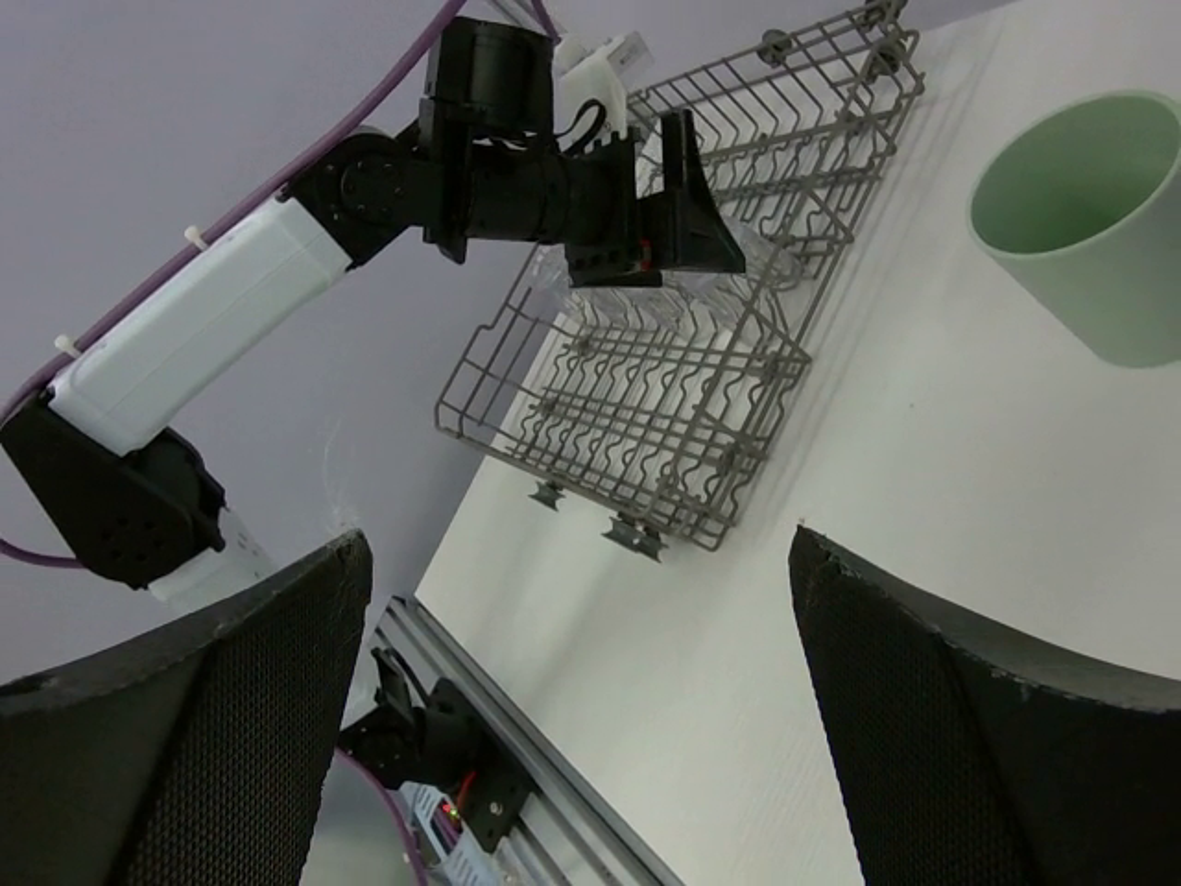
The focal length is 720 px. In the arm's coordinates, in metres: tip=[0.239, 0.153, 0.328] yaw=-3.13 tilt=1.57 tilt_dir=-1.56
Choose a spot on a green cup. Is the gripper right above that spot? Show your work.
Green cup: pixel (1076, 207)
Going straight down, the gripper lands at: (1096, 808)
Error right in the image ≈ 0.125 m (measured in the arm's xy plane; from this camera angle, the point appears left of the landing spot)
Error up in the image ≈ 0.251 m
Image right, in the arm's axes = (cos(yaw), sin(yaw)) = (cos(-3.13), sin(-3.13)) = (-1.000, -0.012)
Image up, in the arm's axes = (-sin(yaw), cos(yaw)) = (0.012, -1.000)
Move = error right · image right + error up · image up = 0.125 · (-1.000, -0.012) + 0.251 · (0.012, -1.000) = (-0.122, -0.253) m
Target = tip + move = (0.239, 0.153) + (-0.122, -0.253) = (0.117, -0.100) m
Distance to move = √((-0.122)² + (-0.253)²) = 0.281 m
Lined up (within 0.02 m)? 0.281 ≥ 0.02, so no
